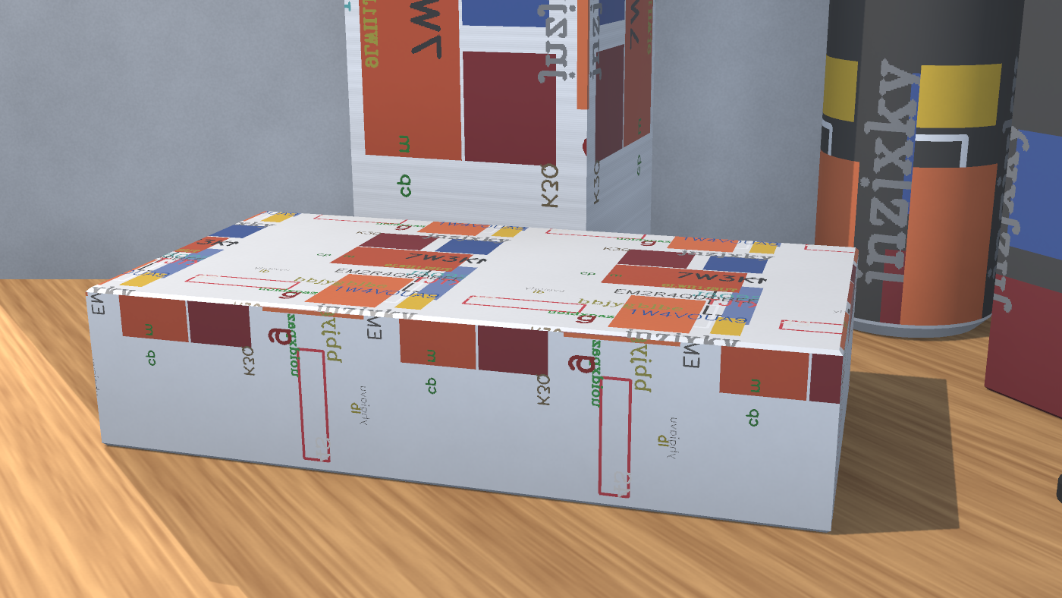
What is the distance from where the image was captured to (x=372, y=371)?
259 millimetres

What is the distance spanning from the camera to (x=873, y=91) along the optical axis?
0.339 meters

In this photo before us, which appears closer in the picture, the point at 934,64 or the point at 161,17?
the point at 934,64

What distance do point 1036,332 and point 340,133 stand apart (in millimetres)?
221

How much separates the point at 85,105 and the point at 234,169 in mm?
51

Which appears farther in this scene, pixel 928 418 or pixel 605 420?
pixel 928 418

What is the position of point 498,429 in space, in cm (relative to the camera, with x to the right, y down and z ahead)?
(-0.7, 2.7, 25.4)

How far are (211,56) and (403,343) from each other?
185 millimetres

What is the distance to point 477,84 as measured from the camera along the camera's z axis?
325 millimetres

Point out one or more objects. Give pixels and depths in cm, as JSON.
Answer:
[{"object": "box", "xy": [493, 360], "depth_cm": 25.0}]

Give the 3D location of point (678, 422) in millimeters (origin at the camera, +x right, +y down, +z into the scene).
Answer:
(29, 24, 243)

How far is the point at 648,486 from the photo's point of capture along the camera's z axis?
248mm

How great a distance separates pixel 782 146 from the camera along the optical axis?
40.5cm

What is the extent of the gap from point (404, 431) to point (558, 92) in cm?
10.4

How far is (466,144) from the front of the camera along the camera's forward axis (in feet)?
1.084

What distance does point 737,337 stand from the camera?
0.238m

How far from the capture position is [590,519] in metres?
0.247

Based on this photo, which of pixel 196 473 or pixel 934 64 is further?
pixel 934 64
